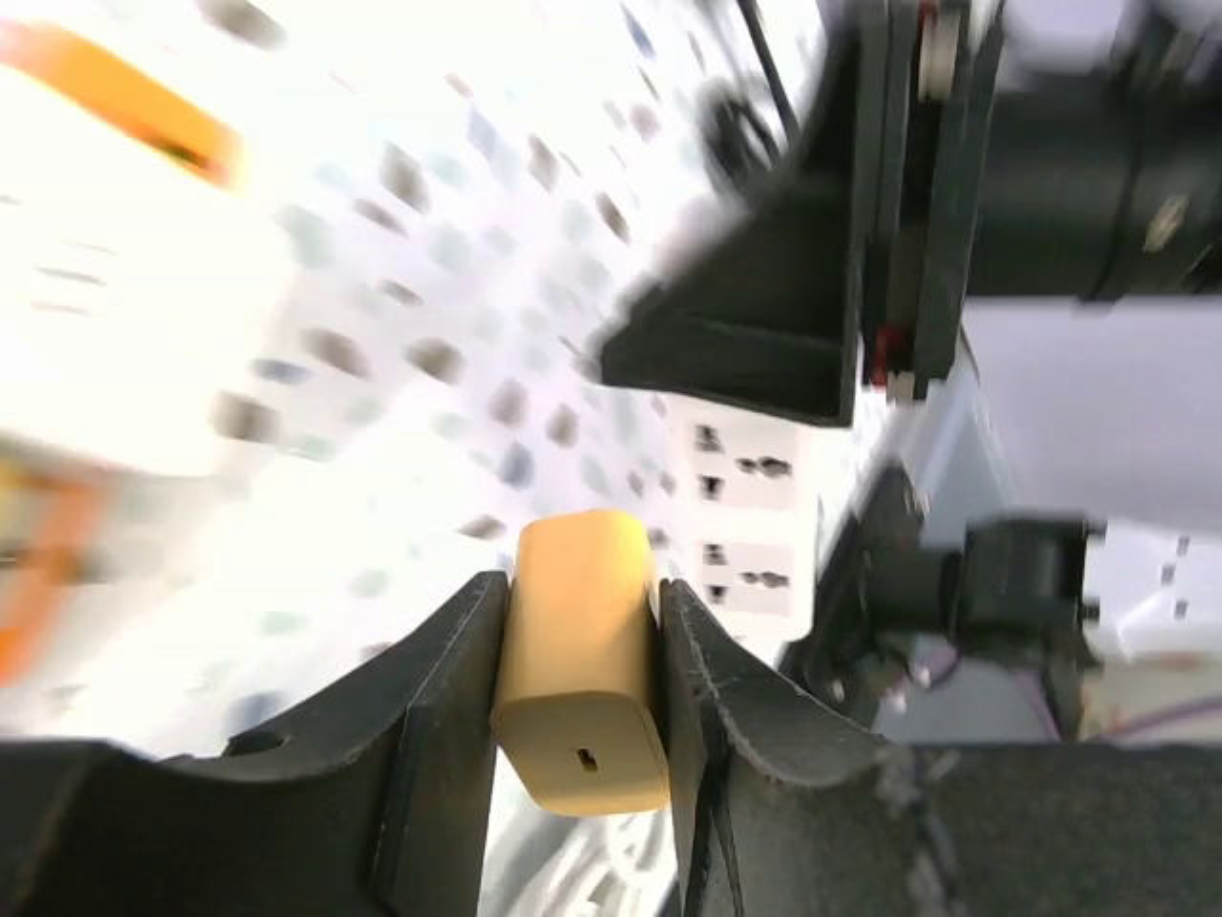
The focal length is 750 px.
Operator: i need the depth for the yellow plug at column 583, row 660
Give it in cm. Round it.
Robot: 12 centimeters
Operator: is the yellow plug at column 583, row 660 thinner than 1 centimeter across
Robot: No
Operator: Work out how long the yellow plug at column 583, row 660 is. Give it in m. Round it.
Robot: 0.05 meters
